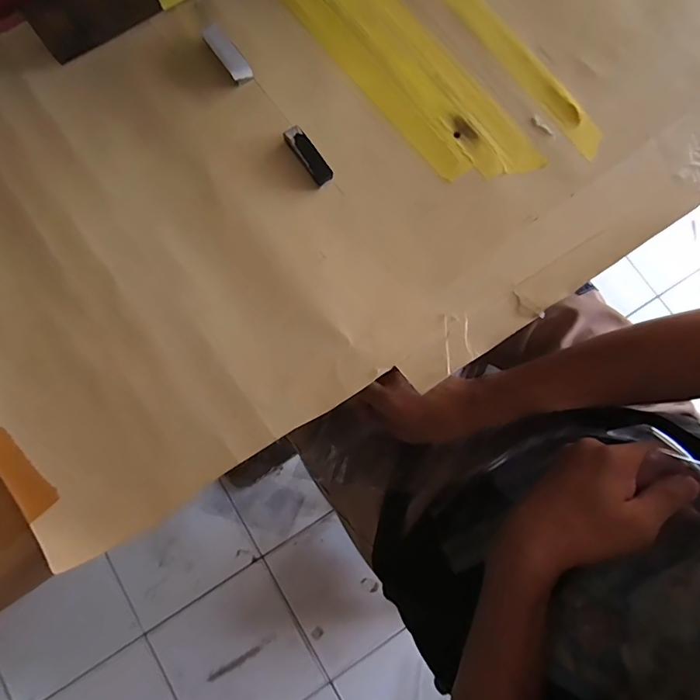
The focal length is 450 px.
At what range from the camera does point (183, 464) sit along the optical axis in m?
0.216

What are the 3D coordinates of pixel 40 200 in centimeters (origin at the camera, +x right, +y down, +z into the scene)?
(-17.1, -8.3, 25.1)

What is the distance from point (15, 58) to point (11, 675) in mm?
1426

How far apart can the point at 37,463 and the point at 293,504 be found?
38.77 inches

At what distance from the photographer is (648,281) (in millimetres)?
1302

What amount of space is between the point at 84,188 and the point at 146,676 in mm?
1248

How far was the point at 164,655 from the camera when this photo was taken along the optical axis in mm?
1086

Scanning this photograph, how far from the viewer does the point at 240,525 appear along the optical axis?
1123 mm

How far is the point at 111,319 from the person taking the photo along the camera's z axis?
0.234m

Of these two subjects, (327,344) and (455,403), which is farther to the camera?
(455,403)

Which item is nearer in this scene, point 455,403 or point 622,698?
point 622,698

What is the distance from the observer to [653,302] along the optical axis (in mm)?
1292

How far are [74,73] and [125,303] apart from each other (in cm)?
15.3

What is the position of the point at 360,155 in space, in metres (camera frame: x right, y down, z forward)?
(0.006, -0.113, 0.262)

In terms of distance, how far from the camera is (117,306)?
0.235 m

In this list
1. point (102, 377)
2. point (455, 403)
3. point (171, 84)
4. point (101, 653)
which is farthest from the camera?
point (101, 653)

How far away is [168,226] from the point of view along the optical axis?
0.244 m

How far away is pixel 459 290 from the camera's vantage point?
247 mm

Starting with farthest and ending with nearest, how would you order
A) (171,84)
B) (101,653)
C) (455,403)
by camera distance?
(101,653), (455,403), (171,84)

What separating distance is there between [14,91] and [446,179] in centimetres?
26.0

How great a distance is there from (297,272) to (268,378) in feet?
0.192

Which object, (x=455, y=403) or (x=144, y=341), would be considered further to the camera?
(x=455, y=403)

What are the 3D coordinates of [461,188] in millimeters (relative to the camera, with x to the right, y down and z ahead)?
(64, -92, 258)
